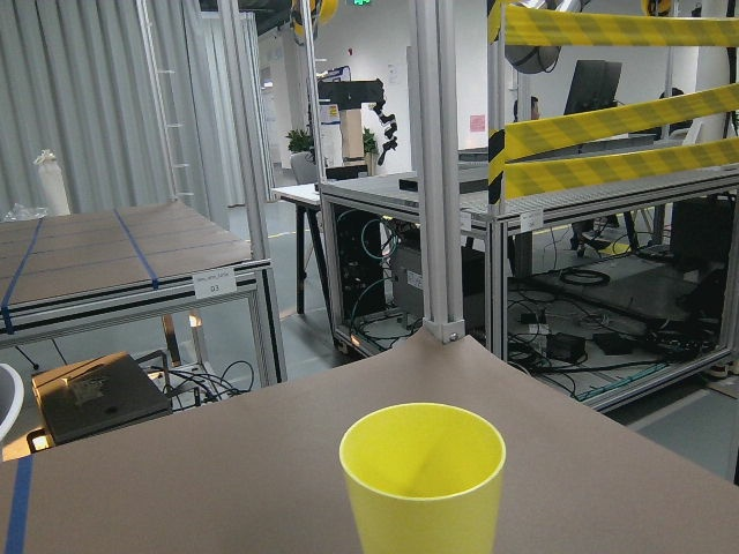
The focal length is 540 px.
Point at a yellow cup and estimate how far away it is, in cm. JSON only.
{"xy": [422, 464], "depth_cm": 29.5}
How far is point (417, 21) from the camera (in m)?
0.523
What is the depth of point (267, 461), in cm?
41.4
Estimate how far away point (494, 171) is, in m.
1.356
